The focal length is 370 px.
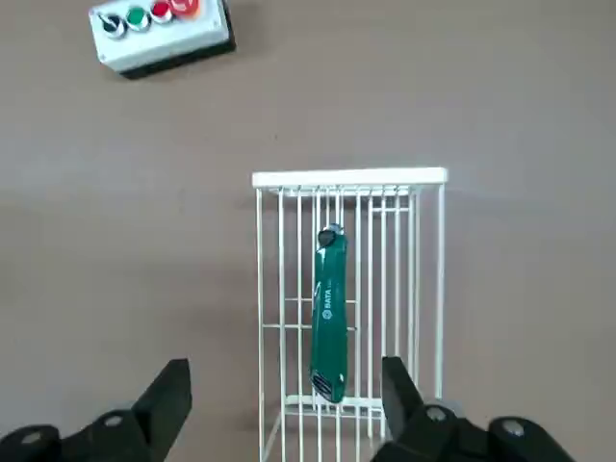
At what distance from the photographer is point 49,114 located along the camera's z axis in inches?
22.01

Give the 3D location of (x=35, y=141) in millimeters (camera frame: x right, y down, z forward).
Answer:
(-418, -138, 563)

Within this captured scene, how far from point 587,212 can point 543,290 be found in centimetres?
11.5

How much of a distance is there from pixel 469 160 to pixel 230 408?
48.3cm

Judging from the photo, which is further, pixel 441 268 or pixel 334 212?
pixel 334 212

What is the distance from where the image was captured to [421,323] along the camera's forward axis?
1.663 feet

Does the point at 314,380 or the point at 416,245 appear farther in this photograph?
the point at 416,245

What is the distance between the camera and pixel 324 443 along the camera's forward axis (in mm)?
523

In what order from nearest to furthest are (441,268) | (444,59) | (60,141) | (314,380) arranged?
(314,380), (441,268), (444,59), (60,141)

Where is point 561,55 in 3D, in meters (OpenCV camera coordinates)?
(0.324, -0.228, 0.475)

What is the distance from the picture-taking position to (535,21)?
478 mm

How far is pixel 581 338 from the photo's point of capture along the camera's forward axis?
48.1 cm

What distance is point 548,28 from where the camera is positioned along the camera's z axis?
476 millimetres

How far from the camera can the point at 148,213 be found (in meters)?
0.55

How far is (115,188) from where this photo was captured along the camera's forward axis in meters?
0.55

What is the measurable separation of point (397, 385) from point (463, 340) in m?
0.43

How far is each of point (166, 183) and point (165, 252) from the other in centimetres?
10.1

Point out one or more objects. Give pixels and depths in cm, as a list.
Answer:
- knife [329,312]: 35.5 cm
- rack [348,177]: 33.4 cm
